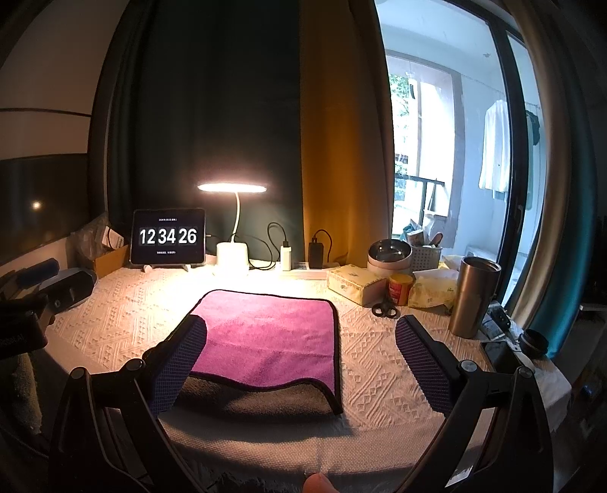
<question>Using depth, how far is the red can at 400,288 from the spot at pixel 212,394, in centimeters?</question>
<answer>About 43.9 cm.</answer>
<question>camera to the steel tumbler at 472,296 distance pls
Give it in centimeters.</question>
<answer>About 34.0 cm.</answer>
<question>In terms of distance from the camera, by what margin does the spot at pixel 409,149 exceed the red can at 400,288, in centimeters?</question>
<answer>About 164.2 cm.</answer>
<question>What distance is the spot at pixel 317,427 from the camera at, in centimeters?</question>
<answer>About 22.0 cm.</answer>
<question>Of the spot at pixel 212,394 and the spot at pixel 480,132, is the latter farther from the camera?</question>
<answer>Yes.</answer>
